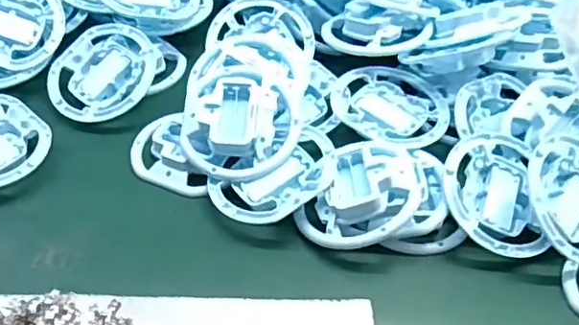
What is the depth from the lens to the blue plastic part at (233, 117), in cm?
47.5
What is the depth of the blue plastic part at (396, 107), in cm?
51.2
